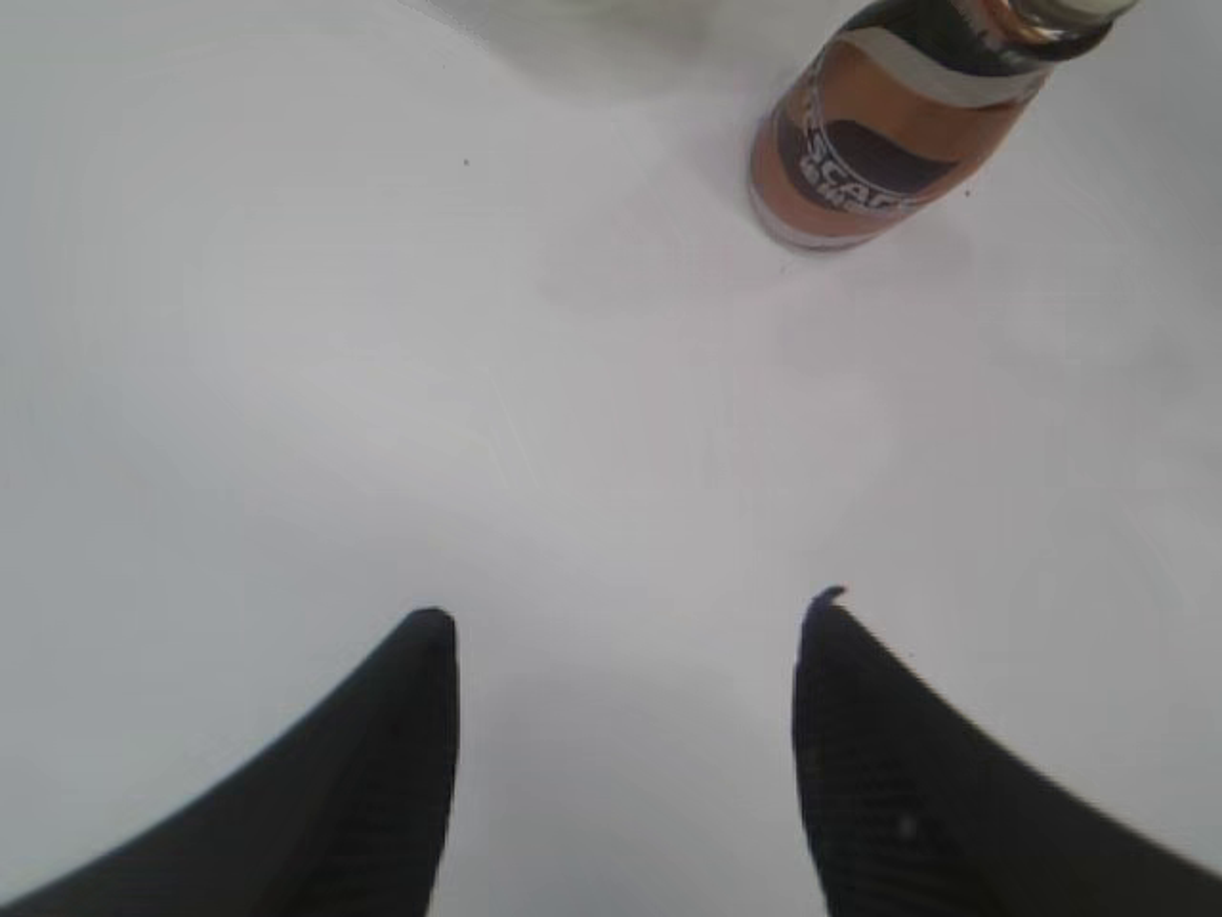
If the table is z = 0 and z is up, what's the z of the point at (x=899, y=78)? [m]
0.097 m
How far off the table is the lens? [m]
0.313 m
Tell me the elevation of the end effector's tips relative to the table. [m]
0.193 m
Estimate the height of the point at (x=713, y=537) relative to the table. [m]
0.000 m
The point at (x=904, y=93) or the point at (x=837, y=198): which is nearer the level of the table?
the point at (x=837, y=198)
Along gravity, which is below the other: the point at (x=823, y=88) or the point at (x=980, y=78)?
the point at (x=823, y=88)
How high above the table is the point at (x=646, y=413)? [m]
0.000 m
